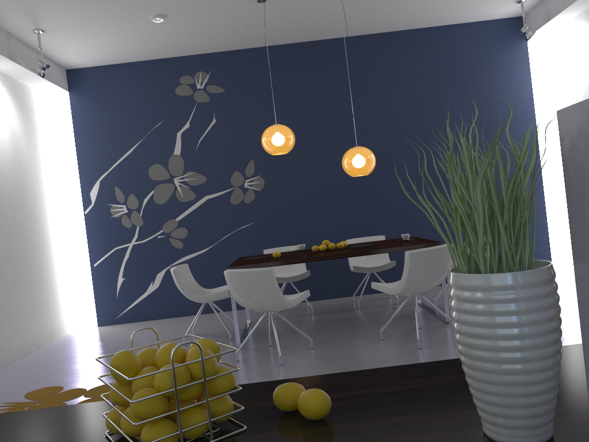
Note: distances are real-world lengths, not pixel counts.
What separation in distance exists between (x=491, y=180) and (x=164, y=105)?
6.69 metres

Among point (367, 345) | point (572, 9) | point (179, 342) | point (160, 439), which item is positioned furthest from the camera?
point (572, 9)

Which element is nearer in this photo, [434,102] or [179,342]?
[179,342]

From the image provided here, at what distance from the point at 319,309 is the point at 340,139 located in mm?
2296

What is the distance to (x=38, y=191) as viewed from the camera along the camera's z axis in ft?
20.8

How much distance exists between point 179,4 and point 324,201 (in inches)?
119

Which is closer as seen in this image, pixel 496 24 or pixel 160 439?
pixel 160 439

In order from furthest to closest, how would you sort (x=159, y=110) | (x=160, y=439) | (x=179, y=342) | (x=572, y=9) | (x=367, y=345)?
(x=159, y=110)
(x=572, y=9)
(x=179, y=342)
(x=367, y=345)
(x=160, y=439)

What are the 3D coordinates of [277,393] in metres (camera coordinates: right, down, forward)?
(-0.03, 0.31, 0.92)

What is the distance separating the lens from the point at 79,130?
6886 millimetres

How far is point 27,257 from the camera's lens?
591 centimetres

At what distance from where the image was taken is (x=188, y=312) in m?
6.93

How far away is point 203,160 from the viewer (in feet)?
22.6

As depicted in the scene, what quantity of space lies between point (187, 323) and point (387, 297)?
8.43ft

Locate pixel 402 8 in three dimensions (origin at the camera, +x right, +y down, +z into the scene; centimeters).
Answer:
(129, -255, 611)

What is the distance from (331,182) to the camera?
22.7ft

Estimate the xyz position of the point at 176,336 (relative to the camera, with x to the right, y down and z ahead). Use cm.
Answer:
(-132, 130, 573)

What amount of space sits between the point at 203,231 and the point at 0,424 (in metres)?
5.91

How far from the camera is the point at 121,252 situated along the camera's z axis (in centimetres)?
691

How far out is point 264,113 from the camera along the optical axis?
22.6 feet

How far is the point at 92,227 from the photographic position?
6907mm

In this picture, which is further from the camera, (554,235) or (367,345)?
(554,235)

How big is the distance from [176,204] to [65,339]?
218cm
